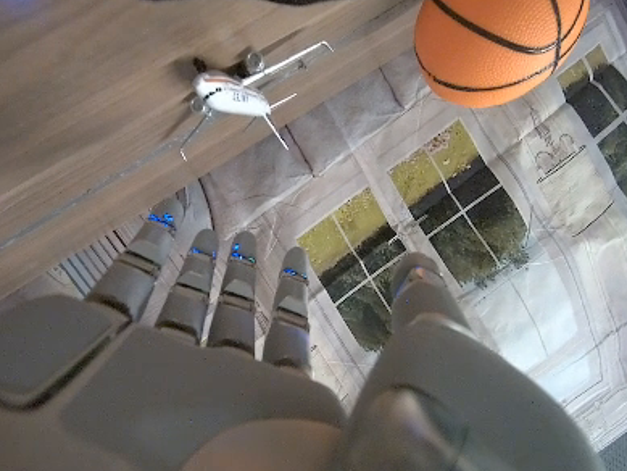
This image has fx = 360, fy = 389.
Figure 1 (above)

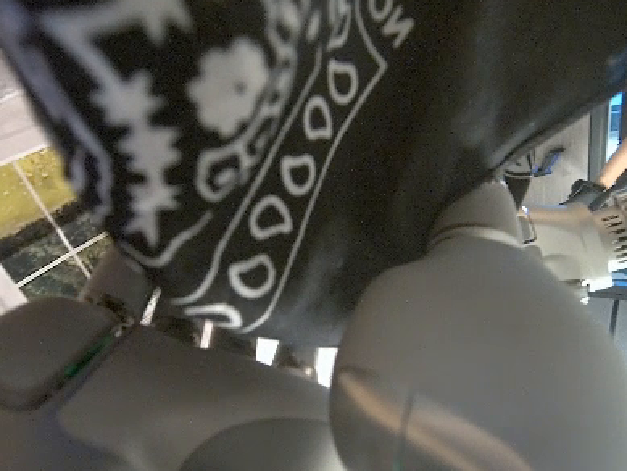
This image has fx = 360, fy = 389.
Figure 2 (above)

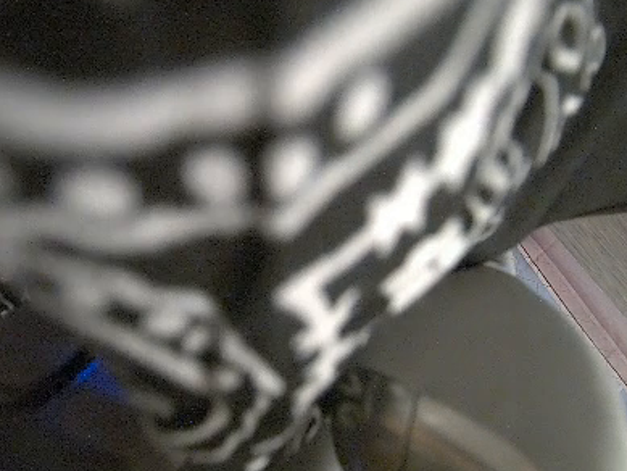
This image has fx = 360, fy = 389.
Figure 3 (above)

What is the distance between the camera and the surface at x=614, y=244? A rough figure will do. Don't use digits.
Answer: one hundred sixty-two centimetres
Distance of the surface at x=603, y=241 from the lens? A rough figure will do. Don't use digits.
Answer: one hundred sixty-four centimetres
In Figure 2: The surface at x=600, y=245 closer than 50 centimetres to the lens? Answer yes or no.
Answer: yes
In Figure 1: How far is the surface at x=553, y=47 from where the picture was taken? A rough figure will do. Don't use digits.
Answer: twenty-nine centimetres
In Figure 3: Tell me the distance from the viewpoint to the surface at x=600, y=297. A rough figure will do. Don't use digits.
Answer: eighty-six centimetres
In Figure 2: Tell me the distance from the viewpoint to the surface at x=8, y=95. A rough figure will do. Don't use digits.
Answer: forty-two centimetres
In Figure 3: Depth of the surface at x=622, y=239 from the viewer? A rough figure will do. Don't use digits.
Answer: one hundred sixty centimetres
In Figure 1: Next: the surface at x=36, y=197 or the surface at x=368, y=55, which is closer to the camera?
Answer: the surface at x=36, y=197
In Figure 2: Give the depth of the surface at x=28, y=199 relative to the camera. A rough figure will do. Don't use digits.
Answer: forty-three centimetres
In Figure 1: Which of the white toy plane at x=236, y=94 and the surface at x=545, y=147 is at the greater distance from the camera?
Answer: the surface at x=545, y=147
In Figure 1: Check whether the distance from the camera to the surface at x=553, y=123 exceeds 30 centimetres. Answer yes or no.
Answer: yes
